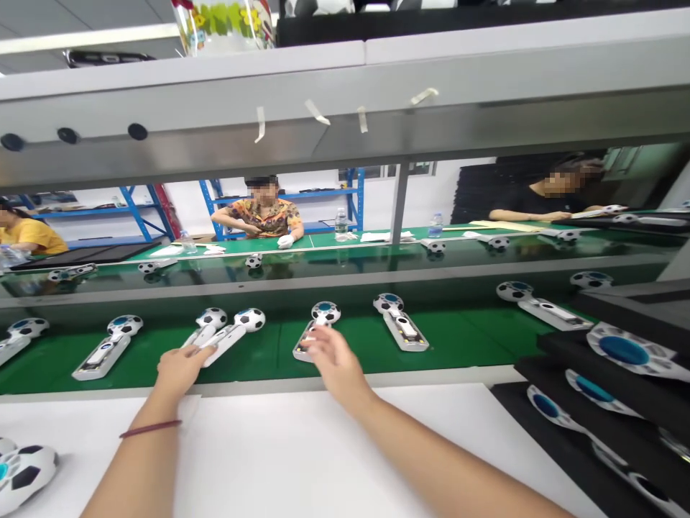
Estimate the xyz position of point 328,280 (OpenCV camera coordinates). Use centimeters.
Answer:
(-6.9, 11.5, 90.0)

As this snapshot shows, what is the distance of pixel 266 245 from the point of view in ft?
4.166

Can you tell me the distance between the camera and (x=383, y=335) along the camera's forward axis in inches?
19.46

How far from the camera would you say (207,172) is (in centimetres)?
150.0

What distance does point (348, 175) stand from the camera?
3.417 metres

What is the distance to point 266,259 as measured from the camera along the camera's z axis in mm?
1502

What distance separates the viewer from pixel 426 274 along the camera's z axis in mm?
841

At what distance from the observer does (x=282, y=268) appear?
1.645 meters

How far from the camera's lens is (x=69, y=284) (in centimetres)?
78.6

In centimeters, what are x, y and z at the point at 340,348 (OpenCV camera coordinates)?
(-0.8, 16.2, 31.2)

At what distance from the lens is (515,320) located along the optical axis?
1.930 ft
